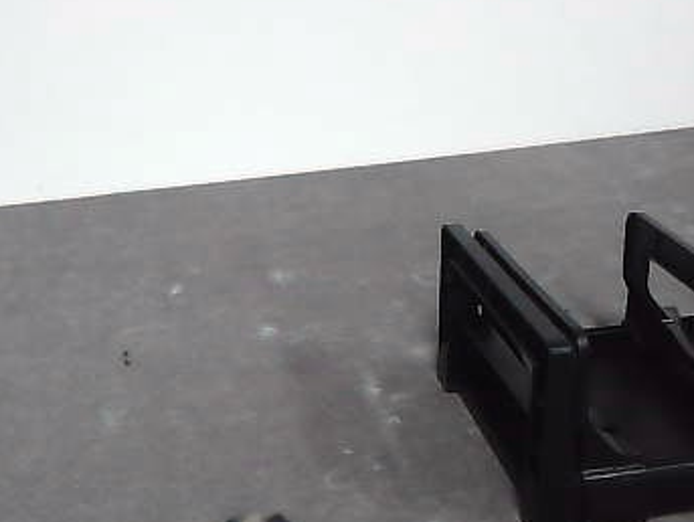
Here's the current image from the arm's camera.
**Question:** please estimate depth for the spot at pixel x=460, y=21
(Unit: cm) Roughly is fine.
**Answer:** 73 cm

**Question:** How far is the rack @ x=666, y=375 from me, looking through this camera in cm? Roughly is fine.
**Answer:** 41 cm

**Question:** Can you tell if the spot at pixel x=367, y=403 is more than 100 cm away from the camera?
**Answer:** no

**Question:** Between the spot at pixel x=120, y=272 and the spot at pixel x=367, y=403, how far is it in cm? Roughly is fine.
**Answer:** 22 cm

